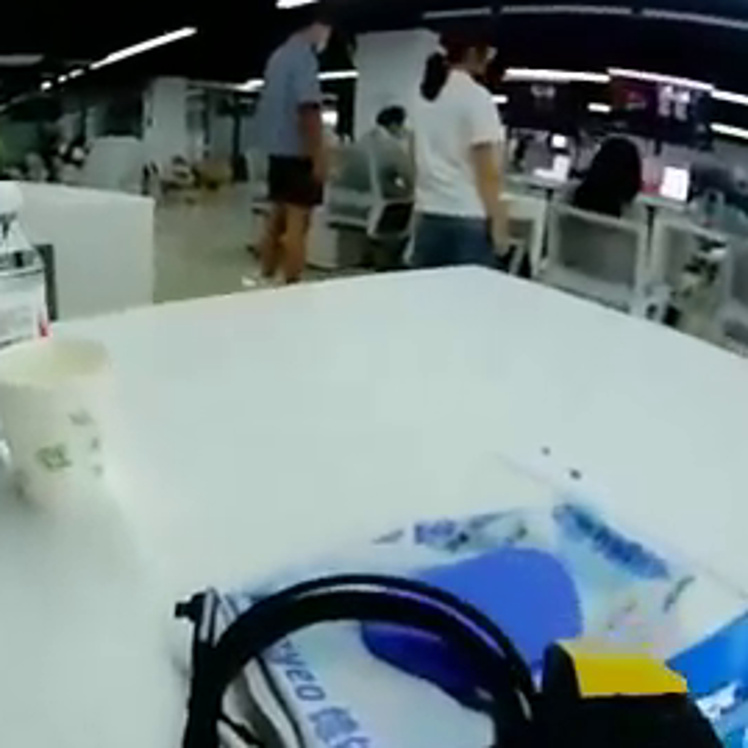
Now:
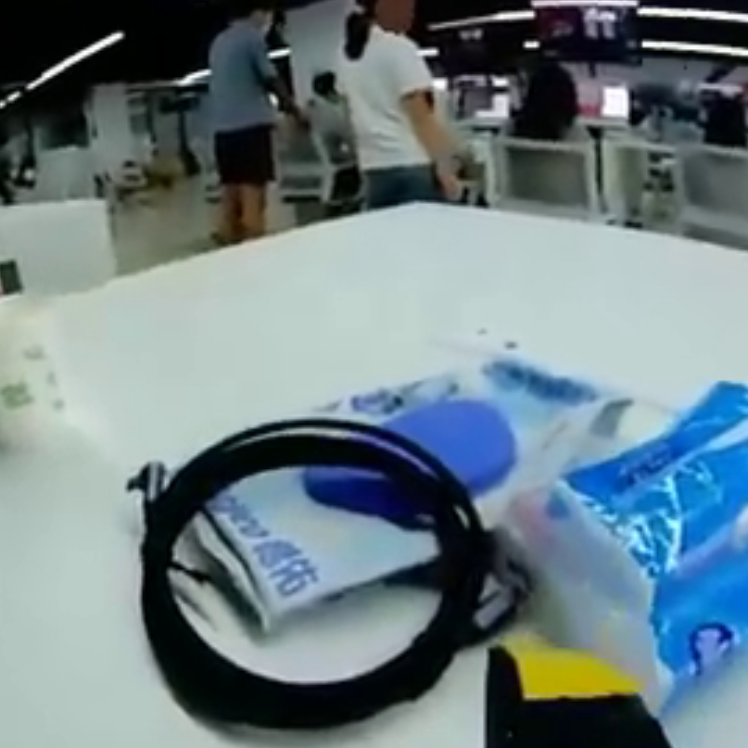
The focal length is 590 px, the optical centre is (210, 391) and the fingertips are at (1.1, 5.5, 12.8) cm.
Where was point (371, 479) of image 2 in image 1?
[432, 642]
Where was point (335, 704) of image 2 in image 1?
out of view
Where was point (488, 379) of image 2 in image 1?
[556, 525]
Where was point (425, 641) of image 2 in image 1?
out of view
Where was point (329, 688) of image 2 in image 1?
out of view
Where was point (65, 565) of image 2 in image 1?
[92, 670]
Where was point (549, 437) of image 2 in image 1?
[615, 615]
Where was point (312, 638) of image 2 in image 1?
out of view
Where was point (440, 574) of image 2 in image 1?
out of view
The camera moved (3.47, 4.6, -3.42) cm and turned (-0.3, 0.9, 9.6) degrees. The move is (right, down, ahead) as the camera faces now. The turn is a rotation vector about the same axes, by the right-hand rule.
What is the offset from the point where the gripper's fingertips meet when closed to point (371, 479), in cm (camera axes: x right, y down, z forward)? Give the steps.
Match in image 1: (432, 642)
Lens distortion: too large to triangulate
Depth by eye ≈ 24.4 cm
Right of the camera ≈ 6.9 cm
Down from the camera ≈ 3.8 cm
Offset = (right, down, depth) - fingertips = (6.9, 3.8, 24.4) - (1.1, 5.5, 12.8) = (5.8, -1.7, 11.6) cm
Between the fingers? no
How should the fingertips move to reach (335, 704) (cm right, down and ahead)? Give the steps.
Match in image 1: out of view, so can't triangulate
Depth by eye ≈ 16.0 cm
Right of the camera ≈ 3.8 cm
Down from the camera ≈ 9.6 cm
Offset = (right, down, depth) - fingertips = (3.8, 9.6, 16.0) - (1.1, 5.5, 12.8) = (2.7, 4.1, 3.2) cm
Between the fingers? no
